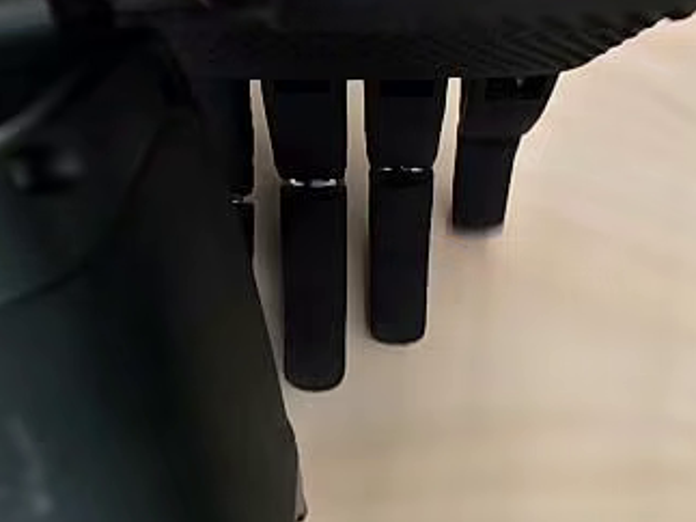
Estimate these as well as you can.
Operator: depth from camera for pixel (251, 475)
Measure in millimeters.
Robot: 65
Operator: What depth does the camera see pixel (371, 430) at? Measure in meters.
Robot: 0.167
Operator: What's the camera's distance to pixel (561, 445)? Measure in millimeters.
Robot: 191
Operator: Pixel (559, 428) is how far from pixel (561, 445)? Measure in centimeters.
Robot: 0.5
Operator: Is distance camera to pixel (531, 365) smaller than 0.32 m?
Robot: yes
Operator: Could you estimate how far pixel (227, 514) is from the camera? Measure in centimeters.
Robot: 6.2
